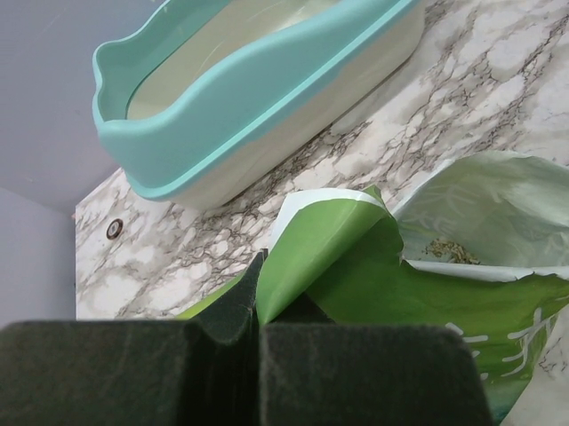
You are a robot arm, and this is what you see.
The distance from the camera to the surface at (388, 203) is 38.1 cm.
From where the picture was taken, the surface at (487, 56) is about 39.8 cm away.
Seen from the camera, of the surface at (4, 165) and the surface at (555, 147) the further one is the surface at (4, 165).
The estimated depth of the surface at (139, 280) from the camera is 53.1 cm.
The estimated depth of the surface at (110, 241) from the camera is 61.5 cm.
